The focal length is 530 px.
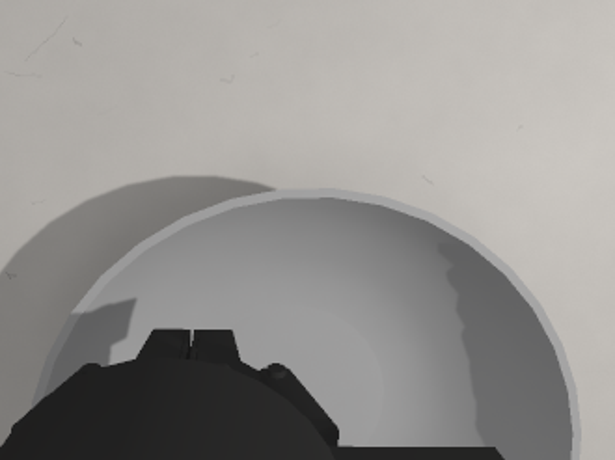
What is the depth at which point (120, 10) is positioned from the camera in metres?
0.187

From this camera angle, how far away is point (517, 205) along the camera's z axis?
0.232 m

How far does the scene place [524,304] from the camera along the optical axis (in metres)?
0.192

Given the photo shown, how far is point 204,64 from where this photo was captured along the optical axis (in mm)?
198

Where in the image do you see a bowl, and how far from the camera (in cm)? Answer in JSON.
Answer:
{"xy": [366, 349], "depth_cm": 23.1}
